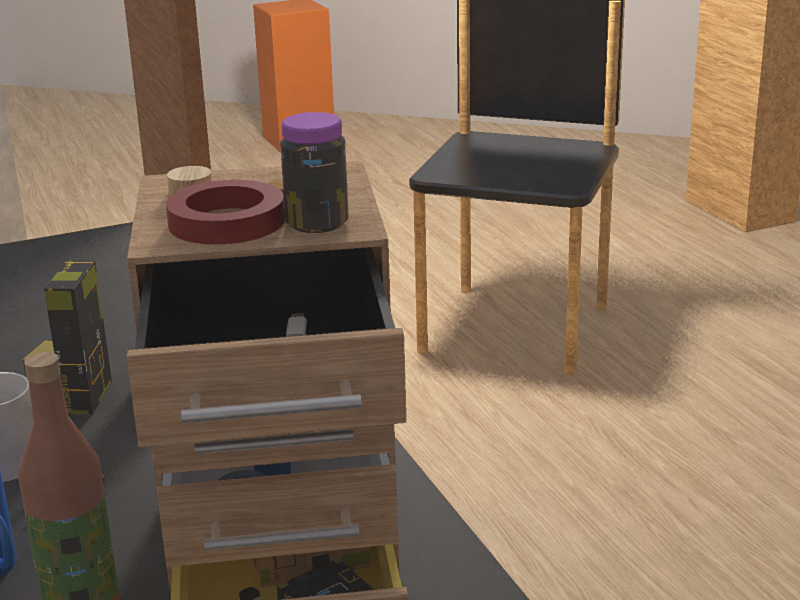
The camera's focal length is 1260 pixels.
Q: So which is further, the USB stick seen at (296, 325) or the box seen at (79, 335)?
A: box
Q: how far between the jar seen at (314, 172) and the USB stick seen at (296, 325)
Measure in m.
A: 0.15
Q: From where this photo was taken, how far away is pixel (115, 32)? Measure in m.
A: 5.35
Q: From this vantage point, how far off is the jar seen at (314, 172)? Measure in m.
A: 1.17
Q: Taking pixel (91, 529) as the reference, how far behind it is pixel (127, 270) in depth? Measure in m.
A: 0.89
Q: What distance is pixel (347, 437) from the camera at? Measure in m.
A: 1.14
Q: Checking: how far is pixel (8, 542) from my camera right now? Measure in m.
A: 1.30
